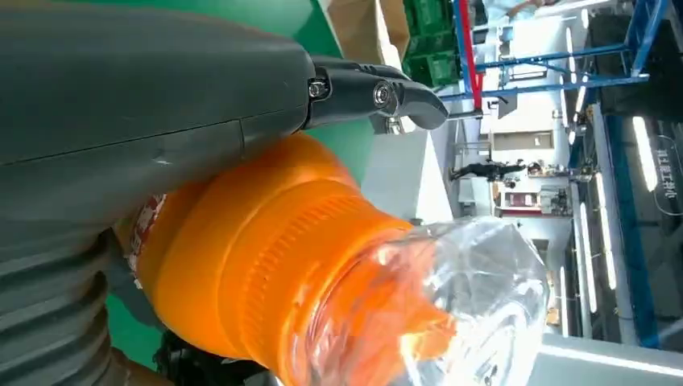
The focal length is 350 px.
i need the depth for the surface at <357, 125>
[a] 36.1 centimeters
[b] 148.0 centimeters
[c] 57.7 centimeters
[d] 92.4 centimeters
[d]
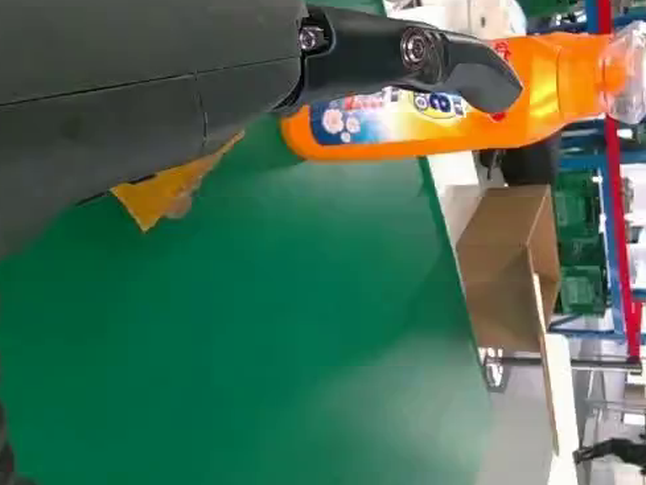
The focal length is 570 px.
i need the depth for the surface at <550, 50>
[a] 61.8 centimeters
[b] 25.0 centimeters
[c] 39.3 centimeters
[c]
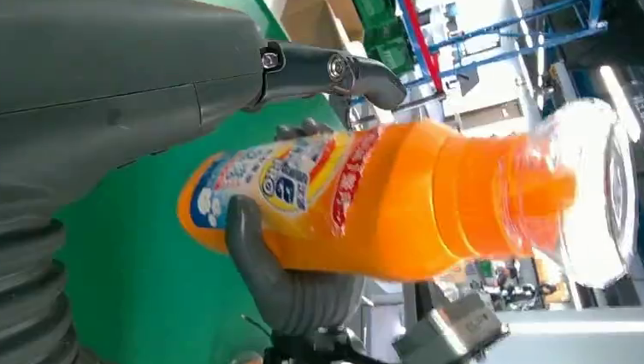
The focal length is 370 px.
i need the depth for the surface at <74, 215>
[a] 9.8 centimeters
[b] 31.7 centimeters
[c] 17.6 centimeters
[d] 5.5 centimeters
[b]
